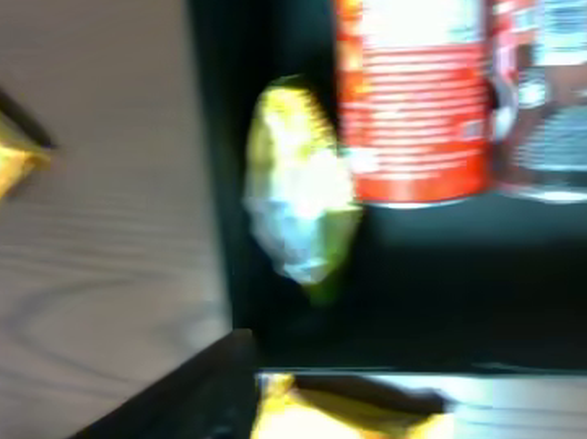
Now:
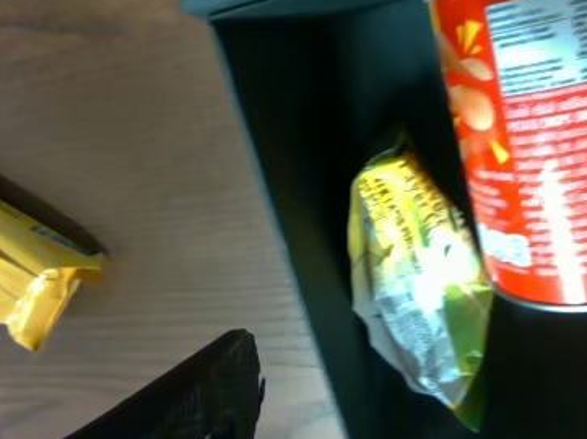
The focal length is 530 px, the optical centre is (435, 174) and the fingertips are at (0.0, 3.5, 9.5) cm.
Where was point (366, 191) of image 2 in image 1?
[270, 109]
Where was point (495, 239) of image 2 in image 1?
[355, 153]
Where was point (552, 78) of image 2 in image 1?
[399, 39]
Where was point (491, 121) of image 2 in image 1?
[358, 65]
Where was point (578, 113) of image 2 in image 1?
[414, 65]
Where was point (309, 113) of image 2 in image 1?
[241, 49]
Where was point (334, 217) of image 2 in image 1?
[240, 131]
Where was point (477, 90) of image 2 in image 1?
[351, 43]
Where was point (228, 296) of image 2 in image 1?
[153, 198]
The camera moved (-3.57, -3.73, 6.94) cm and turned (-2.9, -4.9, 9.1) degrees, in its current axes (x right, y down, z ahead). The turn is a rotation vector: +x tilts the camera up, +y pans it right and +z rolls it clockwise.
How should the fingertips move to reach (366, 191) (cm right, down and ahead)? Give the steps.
Match in image 1: (270, 109)
Lens distortion: small
Without the rotation = (270, 109) rotated by (2.9, 4.9, -9.1) degrees = (307, 107)
Parallax in y = 107 - 191 = -84 px
Pixels from centre = 107 - 174 = -67 px
Depth = (focal length · move down - pixels from centre · move ahead) / parallax = (530 · (-3.73) - (-67) · 6.94) / (-84) = (-1976.9 - (-464.98)) / (-84) = -1511.92 / (-84) = 18.0 cm
Right of the camera = (x - centre x) · depth / focal length = (366 - 435) · 18.0 / 530 = -2.3 cm
Down from the camera = (y - centre y) · depth / focal length = (191 - 174) · 18.0 / 530 = 0.6 cm
Offset = (right, down, depth) - fingertips = (-2.3, 0.6, 18.0) - (0.0, 3.5, 9.5) = (-2.3, -2.9, 8.5) cm
If I closed now, would that point be between the fingertips? no
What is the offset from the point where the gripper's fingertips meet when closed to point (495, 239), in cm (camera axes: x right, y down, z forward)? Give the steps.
Match in image 1: (355, 153)
Lens distortion: small
Without the rotation = (355, 153) rotated by (2.9, 4.9, -9.1) degrees = (396, 136)
Parallax in y = 136 - 239 = -103 px
Pixels from centre = 136 - 174 = -38 px
Depth = (focal length · move down - pixels from centre · move ahead) / parallax = (530 · (-3.73) - (-38) · 6.94) / (-103) = (-1976.9 - (-263.72)) / (-103) = -1713.18 / (-103) = 16.6 cm
Right of the camera = (x - centre x) · depth / focal length = (495 - 435) · 16.6 / 530 = 1.9 cm
Down from the camera = (y - centre y) · depth / focal length = (239 - 174) · 16.6 / 530 = 2.0 cm
Offset = (right, down, depth) - fingertips = (1.9, 2.0, 16.6) - (0.0, 3.5, 9.5) = (1.9, -1.5, 7.1) cm
If I closed now, would that point be between the fingertips? no
